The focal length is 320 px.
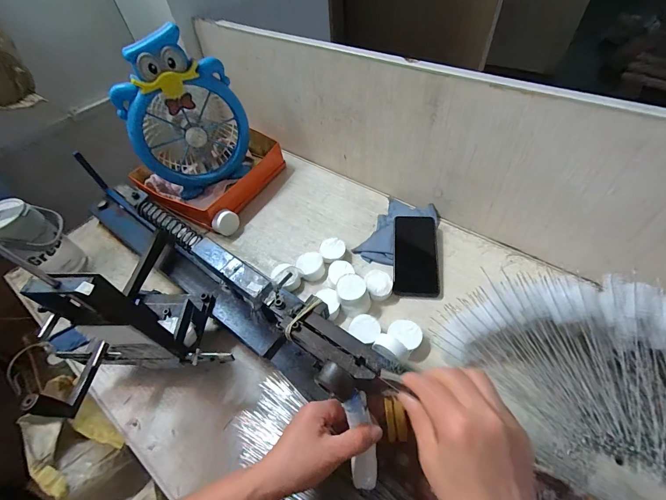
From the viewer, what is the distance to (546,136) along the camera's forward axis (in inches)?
17.22

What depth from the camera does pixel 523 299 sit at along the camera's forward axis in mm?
439

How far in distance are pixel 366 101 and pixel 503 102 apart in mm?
236

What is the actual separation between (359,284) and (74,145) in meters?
0.922

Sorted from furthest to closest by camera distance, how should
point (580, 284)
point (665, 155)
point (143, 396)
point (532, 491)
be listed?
point (143, 396) → point (580, 284) → point (665, 155) → point (532, 491)

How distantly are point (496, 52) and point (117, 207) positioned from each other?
6.892 ft

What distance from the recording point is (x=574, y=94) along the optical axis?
397 mm

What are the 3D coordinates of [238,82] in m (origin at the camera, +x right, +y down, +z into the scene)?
(-0.237, -0.418, 0.797)

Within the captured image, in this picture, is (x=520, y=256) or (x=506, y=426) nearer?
(x=506, y=426)

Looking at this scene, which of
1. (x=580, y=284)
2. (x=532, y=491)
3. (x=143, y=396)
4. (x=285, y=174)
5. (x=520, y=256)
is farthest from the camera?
(x=285, y=174)

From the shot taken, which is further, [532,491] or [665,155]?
[665,155]

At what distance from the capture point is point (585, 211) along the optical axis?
0.467 m

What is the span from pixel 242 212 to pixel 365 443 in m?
0.523

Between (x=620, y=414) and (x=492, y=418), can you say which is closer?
(x=492, y=418)

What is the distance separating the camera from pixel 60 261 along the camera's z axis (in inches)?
23.16

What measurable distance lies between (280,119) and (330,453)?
70.0cm

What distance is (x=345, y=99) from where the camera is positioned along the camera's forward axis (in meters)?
0.614

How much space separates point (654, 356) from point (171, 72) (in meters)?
0.831

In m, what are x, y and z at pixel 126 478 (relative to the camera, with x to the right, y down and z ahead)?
(-0.449, 0.494, 0.694)

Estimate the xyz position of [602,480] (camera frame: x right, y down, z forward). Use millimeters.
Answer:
(322, 276, 384)

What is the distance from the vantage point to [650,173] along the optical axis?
39.4 centimetres

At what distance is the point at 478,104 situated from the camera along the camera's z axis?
0.464 meters

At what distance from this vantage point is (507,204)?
0.534 m
